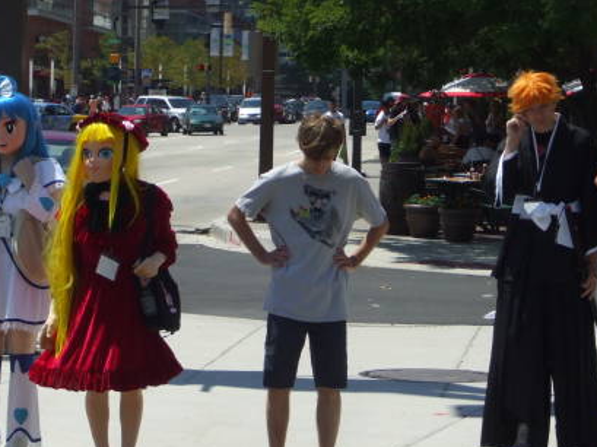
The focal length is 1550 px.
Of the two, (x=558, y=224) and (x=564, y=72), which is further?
(x=564, y=72)

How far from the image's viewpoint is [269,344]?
714cm

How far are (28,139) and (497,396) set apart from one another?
262cm

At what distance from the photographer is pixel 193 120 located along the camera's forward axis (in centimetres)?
6649

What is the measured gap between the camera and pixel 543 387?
7647 mm

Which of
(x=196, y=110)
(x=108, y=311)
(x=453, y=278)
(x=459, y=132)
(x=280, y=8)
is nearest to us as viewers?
(x=108, y=311)

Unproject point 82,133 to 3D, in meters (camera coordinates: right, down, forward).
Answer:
(-0.99, -0.41, 7.10)

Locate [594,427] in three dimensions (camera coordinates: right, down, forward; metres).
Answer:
(1.46, 1.00, 7.69)

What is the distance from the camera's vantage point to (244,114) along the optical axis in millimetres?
79962

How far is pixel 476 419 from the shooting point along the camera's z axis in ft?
28.8

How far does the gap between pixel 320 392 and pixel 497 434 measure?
1.09 metres

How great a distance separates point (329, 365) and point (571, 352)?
1311mm

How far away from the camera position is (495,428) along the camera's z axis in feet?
25.3

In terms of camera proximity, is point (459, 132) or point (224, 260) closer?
point (224, 260)

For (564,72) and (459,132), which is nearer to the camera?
(564,72)

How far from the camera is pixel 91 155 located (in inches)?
278

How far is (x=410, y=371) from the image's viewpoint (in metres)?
10.7

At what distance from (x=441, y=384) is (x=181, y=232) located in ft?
46.0

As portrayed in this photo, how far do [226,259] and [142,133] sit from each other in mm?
12283

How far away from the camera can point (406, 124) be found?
76.7ft

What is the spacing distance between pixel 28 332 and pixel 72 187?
809 millimetres

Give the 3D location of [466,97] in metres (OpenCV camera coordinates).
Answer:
(4.20, -3.16, 39.11)

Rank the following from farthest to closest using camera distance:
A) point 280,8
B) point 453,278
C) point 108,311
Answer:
point 280,8, point 453,278, point 108,311
